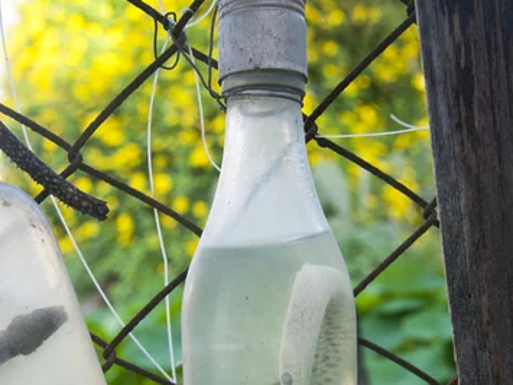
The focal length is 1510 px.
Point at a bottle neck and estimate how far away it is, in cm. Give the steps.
Pixel: (265, 167)
Endpoints: (262, 239), (266, 71)
Apparent size = √((266 - 262)² + (239 - 71)²) = 168 px
True size ≈ 7.1 cm
Distance = focal length × true size / apparent size = 1510 × 7.1 / 168 = 63.8 cm
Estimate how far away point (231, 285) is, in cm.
65.0
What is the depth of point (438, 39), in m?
0.623
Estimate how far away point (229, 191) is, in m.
0.649
